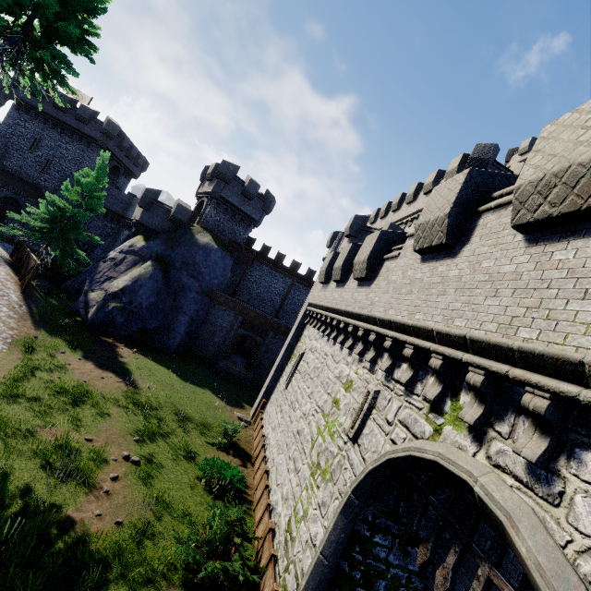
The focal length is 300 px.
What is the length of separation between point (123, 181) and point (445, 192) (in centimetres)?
4714

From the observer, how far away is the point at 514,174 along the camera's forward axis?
677cm

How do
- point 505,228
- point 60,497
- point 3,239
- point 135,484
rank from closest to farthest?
1. point 505,228
2. point 60,497
3. point 135,484
4. point 3,239

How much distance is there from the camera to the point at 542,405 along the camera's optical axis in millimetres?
3553

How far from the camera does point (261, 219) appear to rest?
3188 cm

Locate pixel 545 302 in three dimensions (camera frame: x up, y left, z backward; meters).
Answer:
(-0.09, -3.38, -4.00)

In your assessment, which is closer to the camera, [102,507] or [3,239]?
[102,507]

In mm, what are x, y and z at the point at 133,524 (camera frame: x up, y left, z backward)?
(-6310, 4456, -8125)

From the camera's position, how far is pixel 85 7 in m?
14.2

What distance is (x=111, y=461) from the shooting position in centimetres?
1027

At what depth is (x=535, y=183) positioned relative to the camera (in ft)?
14.9

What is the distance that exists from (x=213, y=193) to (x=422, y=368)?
27.0m

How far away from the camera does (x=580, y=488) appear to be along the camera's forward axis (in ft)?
10.4

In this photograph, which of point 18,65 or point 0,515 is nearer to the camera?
point 0,515

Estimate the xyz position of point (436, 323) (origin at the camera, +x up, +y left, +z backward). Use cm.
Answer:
(-57, -283, -594)

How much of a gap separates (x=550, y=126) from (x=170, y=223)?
27474 millimetres

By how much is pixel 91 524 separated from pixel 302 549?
5.65 m

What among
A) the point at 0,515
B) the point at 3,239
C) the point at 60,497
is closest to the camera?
the point at 0,515

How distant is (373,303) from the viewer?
9391mm

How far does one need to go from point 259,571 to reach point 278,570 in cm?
111

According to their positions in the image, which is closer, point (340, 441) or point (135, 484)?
point (340, 441)

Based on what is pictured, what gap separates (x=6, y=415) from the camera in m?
9.77

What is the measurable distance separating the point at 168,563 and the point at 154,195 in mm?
27222
